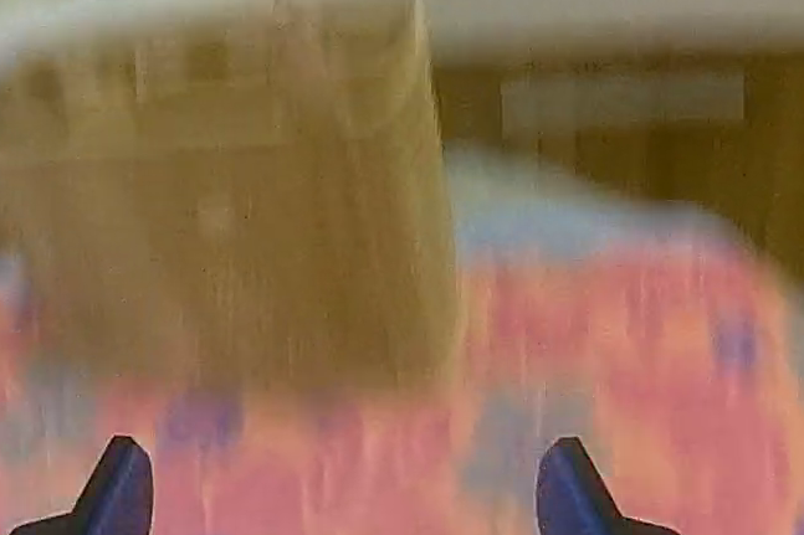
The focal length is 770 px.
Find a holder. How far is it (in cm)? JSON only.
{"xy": [216, 195], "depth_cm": 25.1}
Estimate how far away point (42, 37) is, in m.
0.445
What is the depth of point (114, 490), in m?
0.101
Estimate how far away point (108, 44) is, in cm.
29.7
